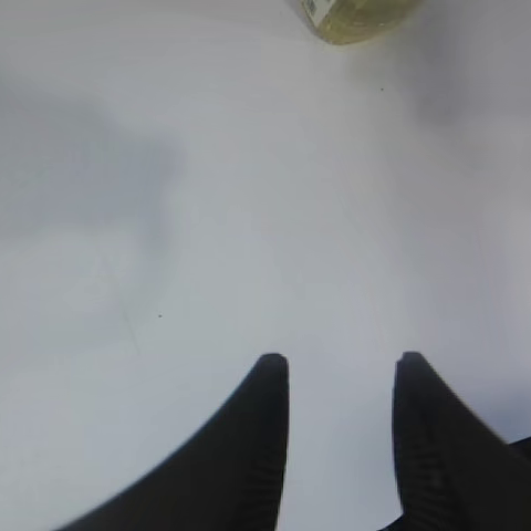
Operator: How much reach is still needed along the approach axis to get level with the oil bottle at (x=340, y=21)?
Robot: approx. 0.191 metres
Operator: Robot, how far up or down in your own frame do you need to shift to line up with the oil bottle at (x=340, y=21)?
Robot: up 0.080 metres
